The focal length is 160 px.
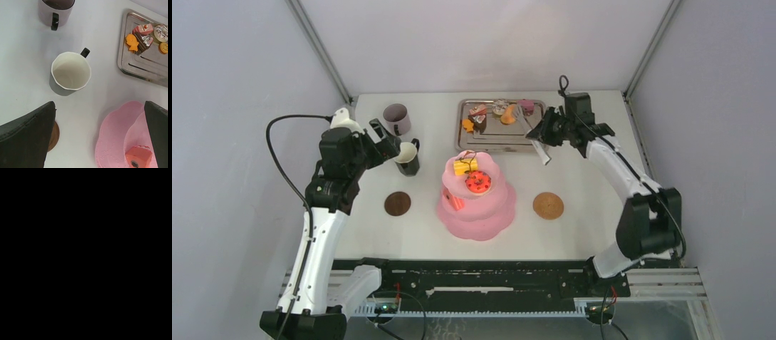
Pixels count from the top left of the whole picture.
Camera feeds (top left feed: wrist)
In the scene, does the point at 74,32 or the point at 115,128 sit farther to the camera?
the point at 74,32

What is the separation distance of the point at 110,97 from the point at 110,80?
5.3cm

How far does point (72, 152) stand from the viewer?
0.399m

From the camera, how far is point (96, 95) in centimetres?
45.7

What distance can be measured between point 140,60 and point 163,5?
10.09 inches

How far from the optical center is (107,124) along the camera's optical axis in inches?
16.66

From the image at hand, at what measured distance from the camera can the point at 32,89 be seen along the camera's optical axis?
0.411m

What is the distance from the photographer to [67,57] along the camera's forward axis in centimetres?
35.4

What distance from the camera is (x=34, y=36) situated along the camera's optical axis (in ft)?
1.468

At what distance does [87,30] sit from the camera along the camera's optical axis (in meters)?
0.503

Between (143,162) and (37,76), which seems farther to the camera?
(37,76)

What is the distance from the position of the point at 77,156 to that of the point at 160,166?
0.326 meters

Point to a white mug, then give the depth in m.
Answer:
(71, 73), 0.414 m

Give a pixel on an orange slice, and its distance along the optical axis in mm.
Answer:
(138,159), 299 mm

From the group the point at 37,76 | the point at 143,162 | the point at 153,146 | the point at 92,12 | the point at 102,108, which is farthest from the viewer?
the point at 92,12

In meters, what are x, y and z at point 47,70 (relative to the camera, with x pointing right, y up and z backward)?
(-0.095, 0.036, -0.434)

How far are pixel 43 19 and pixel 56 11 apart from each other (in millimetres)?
69

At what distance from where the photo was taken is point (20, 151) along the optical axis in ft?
0.294

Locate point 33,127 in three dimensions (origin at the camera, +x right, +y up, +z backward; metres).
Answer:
(-0.032, -0.028, -0.105)
